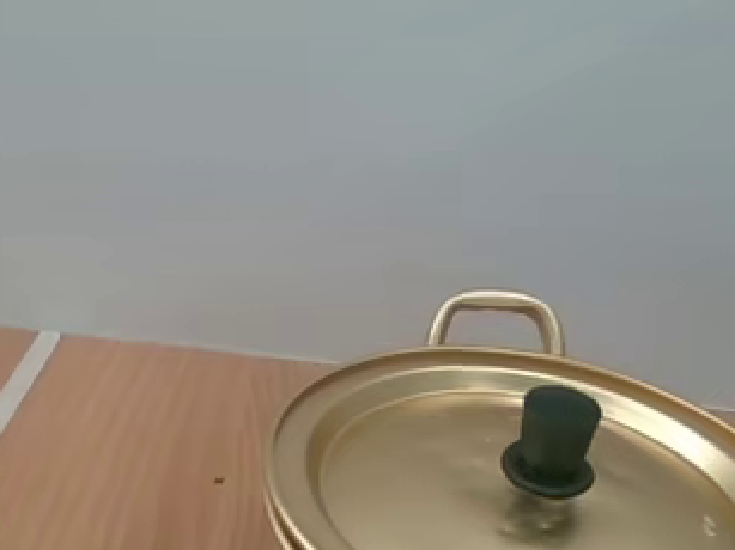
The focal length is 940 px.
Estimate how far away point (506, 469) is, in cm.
27.7
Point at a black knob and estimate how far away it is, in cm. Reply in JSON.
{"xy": [544, 465], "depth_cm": 27.0}
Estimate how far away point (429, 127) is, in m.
0.426
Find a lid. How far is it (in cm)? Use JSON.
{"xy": [525, 508], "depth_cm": 26.5}
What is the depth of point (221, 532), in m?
0.363
